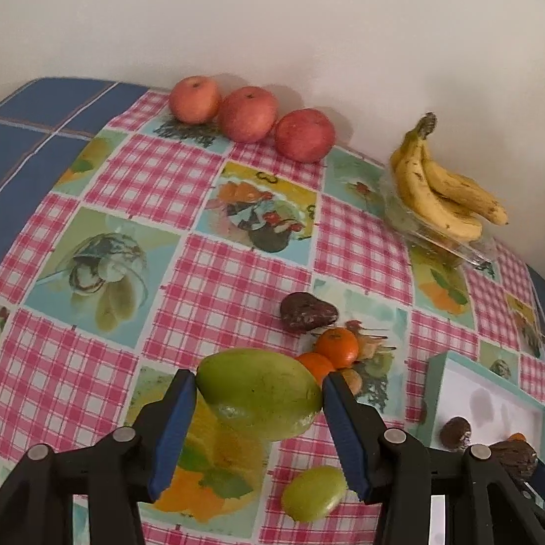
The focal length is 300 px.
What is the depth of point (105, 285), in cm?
24.0
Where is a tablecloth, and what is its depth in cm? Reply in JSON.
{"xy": [93, 369], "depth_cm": 20.8}
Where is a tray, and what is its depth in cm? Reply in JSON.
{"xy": [493, 396], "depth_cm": 29.4}
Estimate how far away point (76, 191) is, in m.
0.270
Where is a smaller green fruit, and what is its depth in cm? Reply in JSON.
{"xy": [314, 493], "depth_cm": 17.8}
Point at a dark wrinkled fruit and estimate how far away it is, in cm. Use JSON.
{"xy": [308, 313], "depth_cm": 24.5}
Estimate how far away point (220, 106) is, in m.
0.340
